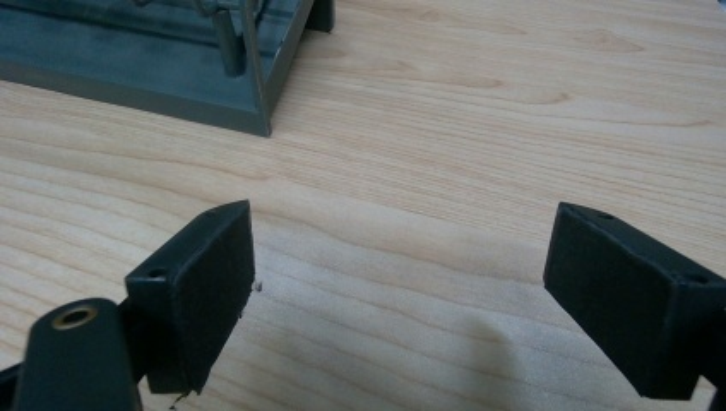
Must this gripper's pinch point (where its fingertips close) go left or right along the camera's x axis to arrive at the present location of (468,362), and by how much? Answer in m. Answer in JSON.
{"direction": "right", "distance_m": 0.022}

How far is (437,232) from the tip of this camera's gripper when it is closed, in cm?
3.0

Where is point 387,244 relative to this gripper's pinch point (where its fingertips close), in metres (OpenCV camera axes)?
(0.000, 0.007, 0.019)

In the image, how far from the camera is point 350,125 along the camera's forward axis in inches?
6.60

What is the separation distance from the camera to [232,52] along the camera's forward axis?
0.498 feet

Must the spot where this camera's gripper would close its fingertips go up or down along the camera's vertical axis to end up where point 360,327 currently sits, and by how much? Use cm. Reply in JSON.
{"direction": "down", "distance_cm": 3.1}

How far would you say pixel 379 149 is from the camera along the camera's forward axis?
0.16 meters

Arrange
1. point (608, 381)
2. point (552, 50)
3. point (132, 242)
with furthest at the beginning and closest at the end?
point (552, 50) → point (132, 242) → point (608, 381)

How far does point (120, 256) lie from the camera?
125 mm

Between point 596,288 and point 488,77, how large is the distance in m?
0.14

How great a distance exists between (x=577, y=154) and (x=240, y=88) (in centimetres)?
14.8

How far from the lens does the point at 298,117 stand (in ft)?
0.56

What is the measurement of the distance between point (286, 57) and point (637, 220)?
160 mm

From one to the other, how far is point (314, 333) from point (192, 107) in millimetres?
110

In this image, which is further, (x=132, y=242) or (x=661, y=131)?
(x=661, y=131)

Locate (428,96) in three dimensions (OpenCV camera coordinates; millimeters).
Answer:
(33, -53, 183)

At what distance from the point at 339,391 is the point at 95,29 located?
19.0cm

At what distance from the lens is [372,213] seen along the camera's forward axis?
0.456ft

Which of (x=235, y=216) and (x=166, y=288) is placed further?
(x=235, y=216)

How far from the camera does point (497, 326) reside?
0.12 meters

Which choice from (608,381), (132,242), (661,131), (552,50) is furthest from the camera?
(552,50)

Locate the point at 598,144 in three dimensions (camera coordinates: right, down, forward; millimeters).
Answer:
(106, -27, 166)

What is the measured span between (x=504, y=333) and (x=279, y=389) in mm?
69

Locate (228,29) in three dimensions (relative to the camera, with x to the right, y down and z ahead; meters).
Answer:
(-0.052, -0.069, 0.145)

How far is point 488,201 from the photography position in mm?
145

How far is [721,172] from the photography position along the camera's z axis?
0.521 ft
